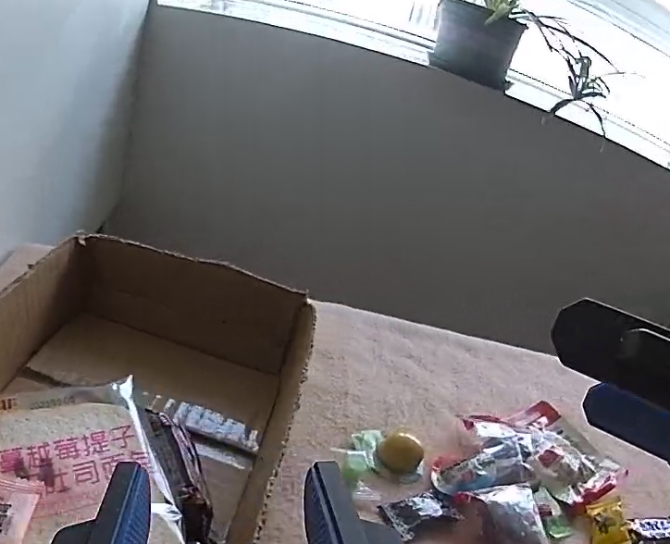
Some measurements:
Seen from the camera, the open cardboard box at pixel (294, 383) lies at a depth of 11.9 inches.
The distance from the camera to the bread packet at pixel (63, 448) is 8.6 inches.
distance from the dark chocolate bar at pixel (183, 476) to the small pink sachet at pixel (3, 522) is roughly 3.4 inches
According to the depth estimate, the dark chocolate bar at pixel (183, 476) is 9.5 inches from the camera.
